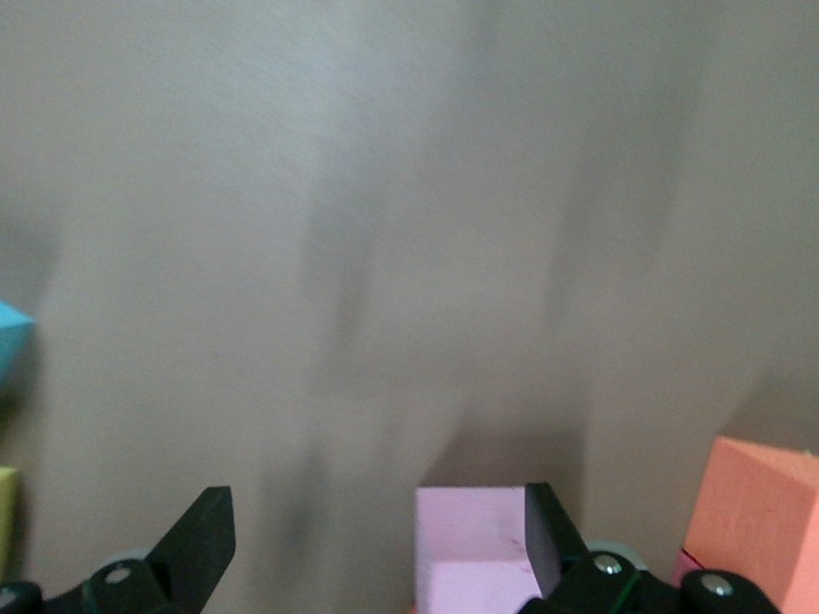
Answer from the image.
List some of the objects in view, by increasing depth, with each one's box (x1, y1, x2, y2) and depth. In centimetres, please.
- pink block: [416, 486, 540, 614]; 18.2 cm
- blue block: [0, 302, 35, 381]; 21.3 cm
- orange block: [685, 437, 819, 614]; 21.5 cm

